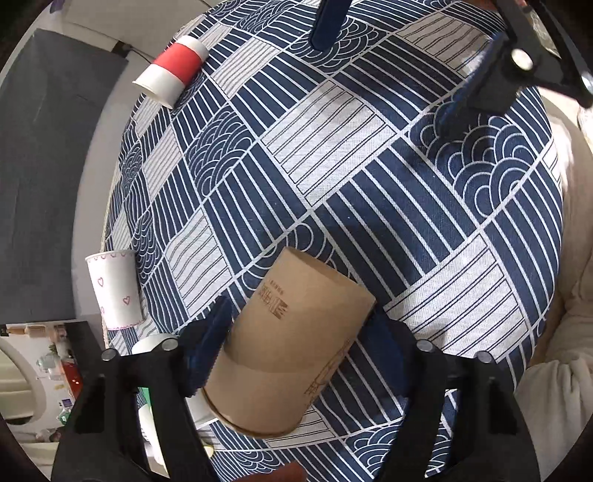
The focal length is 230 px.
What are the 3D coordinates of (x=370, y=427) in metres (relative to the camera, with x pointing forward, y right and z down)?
(0.111, 0.050, 0.126)

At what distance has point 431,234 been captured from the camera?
0.354 feet

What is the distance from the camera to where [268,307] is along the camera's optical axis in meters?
0.089

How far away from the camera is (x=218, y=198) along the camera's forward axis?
6.95 inches

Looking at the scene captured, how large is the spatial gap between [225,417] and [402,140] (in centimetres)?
17.8

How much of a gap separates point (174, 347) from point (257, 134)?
0.510 feet

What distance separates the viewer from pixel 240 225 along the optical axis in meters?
0.164

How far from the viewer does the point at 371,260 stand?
0.122 meters

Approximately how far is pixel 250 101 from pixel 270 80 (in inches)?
1.01

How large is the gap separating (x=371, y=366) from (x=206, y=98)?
286 millimetres

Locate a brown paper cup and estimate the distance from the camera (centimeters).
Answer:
(293,341), 8.3 centimeters

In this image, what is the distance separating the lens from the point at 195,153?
197mm

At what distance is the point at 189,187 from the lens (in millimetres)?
196

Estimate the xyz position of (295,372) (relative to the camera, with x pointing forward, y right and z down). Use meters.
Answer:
(0.082, 0.000, 0.053)

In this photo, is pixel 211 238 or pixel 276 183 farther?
pixel 211 238

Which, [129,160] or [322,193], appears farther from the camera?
[129,160]

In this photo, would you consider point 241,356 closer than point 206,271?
Yes

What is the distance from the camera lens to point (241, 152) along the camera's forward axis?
16.9 cm
